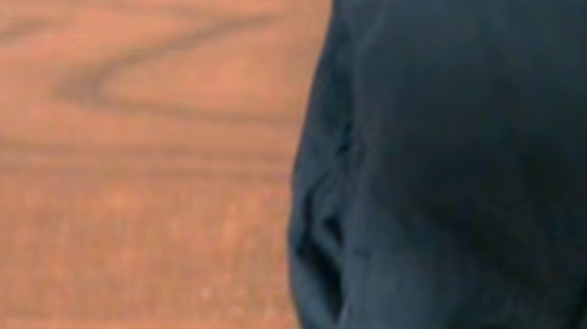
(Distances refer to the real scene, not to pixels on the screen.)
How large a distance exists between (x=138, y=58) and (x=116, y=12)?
0.034 m

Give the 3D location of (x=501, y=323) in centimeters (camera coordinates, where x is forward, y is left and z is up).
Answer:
(24.8, -7.3, -5.5)

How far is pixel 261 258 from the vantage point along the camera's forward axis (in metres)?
0.321

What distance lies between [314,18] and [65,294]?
17.8cm

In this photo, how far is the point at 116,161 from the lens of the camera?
0.352 metres

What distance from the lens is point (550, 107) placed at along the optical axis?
0.273 m

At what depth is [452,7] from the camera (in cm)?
29.6

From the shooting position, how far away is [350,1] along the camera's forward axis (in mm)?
328

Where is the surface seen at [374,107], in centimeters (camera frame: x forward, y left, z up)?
(28.8, -3.3, 2.3)

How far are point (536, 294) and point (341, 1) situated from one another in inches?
6.33

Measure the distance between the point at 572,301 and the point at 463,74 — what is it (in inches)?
3.73

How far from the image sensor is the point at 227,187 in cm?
33.7

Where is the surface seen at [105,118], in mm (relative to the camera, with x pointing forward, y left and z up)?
(363, 92, 23)

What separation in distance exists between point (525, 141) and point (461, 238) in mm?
46

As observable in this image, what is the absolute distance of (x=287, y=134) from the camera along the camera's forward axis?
0.343 metres

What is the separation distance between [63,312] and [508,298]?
0.633 ft

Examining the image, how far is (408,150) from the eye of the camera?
0.274 m

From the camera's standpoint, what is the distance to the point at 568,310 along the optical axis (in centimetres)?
25.4
